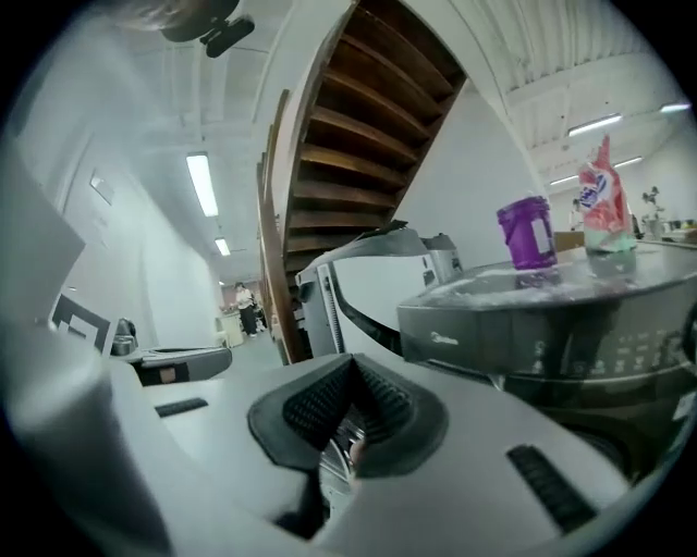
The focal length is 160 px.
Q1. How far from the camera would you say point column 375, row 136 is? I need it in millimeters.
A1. Roughly 1036 mm.

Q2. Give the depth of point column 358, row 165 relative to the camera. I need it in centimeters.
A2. 119.9 cm, roughly.

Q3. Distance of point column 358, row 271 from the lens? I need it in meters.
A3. 0.582 m, roughly.

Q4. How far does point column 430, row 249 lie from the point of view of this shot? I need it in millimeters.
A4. It's 1081 mm away.

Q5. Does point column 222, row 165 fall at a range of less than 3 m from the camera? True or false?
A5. True.

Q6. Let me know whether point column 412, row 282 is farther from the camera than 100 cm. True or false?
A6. False.

